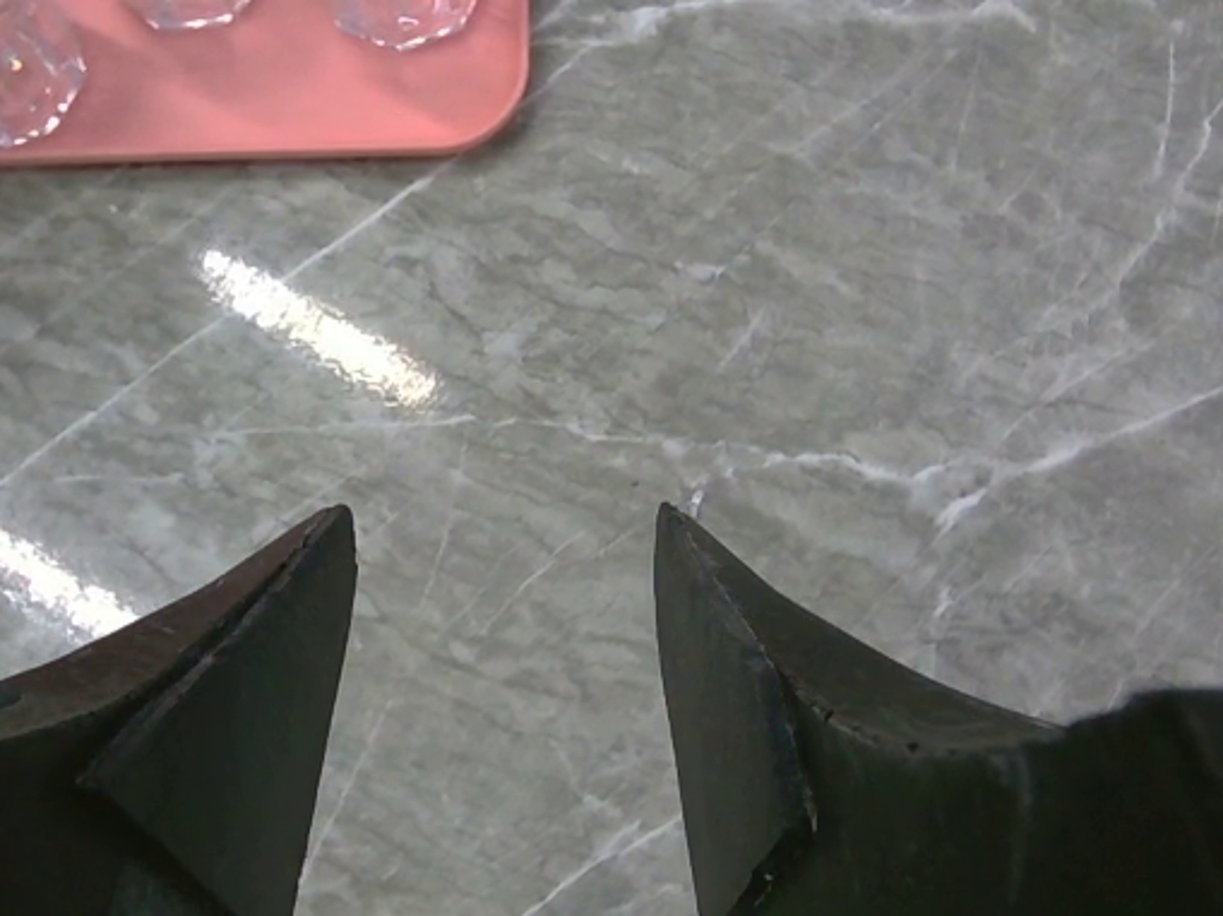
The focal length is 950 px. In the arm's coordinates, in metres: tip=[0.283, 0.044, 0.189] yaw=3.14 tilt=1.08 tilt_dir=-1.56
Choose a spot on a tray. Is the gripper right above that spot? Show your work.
Tray: at (265, 85)
Going straight down, the gripper lands at: (536, 577)
Error right in the image ≈ -0.103 m
Error up in the image ≈ 0.185 m
Image right, in the arm's axes = (cos(yaw), sin(yaw)) = (cos(3.14), sin(3.14)) = (-1.000, 0.002)
Image up, in the arm's axes = (-sin(yaw), cos(yaw)) = (-0.002, -1.000)
Move = error right * image right + error up * image up = -0.103 * (-1.000, 0.002) + 0.185 * (-0.002, -1.000) = (0.103, -0.185) m
New position = tip + move = (0.283, 0.044) + (0.103, -0.185) = (0.386, -0.141) m
Length of the move = sqrt(0.103^2 + (-0.185)^2) = 0.212 m
Lined up (within 0.02 m)? 0.212 >= 0.02, so no
